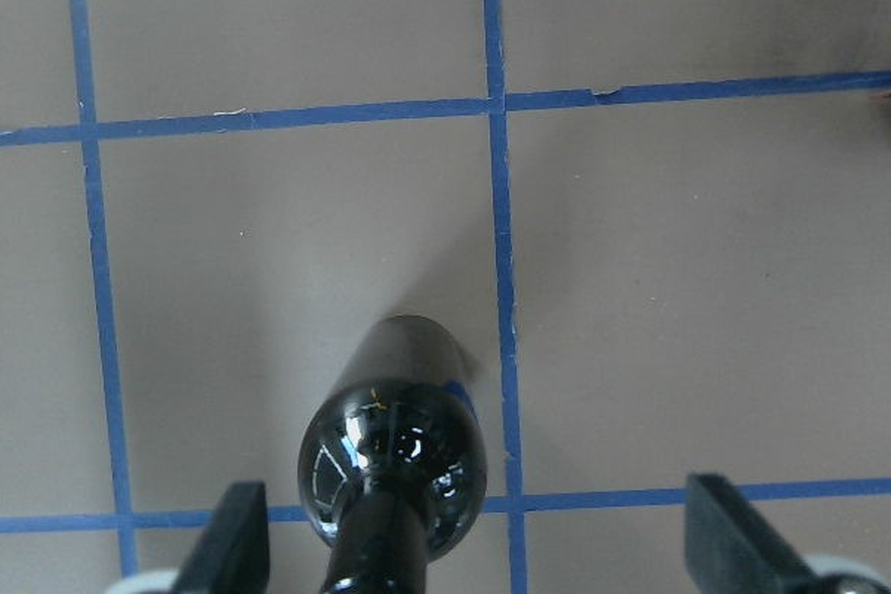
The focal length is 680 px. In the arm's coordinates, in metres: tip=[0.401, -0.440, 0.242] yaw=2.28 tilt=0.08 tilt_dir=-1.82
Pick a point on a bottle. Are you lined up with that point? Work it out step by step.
Bottle: pixel (391, 468)
Spot straight below the gripper: (462, 326)
Error right in the picture ~ -0.027 m
Error up in the picture ~ -0.022 m
Picture right, in the arm's axes = (cos(yaw), sin(yaw)) = (cos(2.28), sin(2.28)) = (-0.651, 0.759)
Picture up, in the arm's axes = (-sin(yaw), cos(yaw)) = (-0.759, -0.651)
Move = error right * picture right + error up * picture up = -0.027 * (-0.651, 0.759) + (-0.022) * (-0.759, -0.651) = (0.034, -0.006) m
New position = tip + move = (0.401, -0.440) + (0.034, -0.006) = (0.435, -0.446) m
Distance to move = sqrt(0.034**2 + (-0.006)**2) = 0.035 m
Lined up (within 0.02 m)? 0.035 >= 0.02, so no
